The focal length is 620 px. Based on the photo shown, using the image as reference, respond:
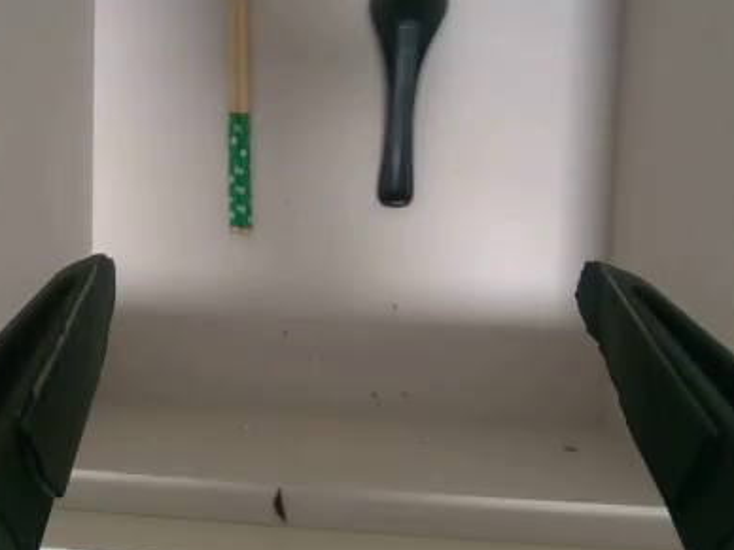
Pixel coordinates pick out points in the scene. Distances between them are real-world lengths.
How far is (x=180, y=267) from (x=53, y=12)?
0.164 metres

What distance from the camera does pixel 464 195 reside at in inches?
15.85

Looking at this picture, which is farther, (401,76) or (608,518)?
(401,76)

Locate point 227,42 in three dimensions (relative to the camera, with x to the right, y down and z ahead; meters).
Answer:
(-0.088, -0.147, 0.388)

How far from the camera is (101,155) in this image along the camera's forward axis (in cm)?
38.7

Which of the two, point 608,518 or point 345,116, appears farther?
point 345,116

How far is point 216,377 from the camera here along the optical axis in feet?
1.299

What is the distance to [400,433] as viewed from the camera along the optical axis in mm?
362

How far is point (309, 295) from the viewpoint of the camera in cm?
39.8

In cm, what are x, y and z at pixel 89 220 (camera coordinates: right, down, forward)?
(-17.9, -3.6, 38.6)

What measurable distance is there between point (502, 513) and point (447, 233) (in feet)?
0.599

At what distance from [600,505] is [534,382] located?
0.413ft

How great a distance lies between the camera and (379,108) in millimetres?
397

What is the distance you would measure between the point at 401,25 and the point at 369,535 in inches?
11.27

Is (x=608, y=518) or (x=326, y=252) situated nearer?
(x=608, y=518)

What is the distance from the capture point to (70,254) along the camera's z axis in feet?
1.175

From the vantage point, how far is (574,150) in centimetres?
40.4

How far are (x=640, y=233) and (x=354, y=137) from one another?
17.9 centimetres

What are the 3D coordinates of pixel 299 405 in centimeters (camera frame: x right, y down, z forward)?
(-4.4, 8.4, 39.7)

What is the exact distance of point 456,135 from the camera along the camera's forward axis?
401mm
